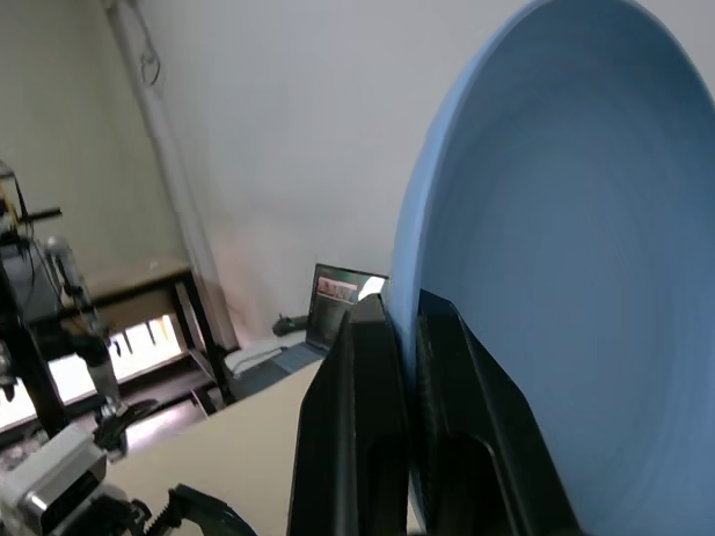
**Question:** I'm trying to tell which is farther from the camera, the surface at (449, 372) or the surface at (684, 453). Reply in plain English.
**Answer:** Farther: the surface at (684, 453)

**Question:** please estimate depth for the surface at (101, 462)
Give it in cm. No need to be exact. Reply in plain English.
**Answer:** It's 28 cm away.

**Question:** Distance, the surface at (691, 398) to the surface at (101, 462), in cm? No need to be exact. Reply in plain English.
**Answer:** Best guess: 31 cm.

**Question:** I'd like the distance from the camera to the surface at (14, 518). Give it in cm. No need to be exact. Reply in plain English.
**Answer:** The depth is 25 cm.

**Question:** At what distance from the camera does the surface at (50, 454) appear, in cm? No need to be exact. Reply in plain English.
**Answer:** The depth is 26 cm.

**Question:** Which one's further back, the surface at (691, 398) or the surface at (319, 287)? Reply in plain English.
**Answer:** That would be the surface at (319, 287).

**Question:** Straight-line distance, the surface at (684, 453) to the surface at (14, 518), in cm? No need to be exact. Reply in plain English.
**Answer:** Estimated: 33 cm.

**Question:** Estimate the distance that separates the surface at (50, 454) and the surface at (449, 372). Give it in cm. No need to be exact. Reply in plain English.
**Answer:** Estimated: 29 cm.

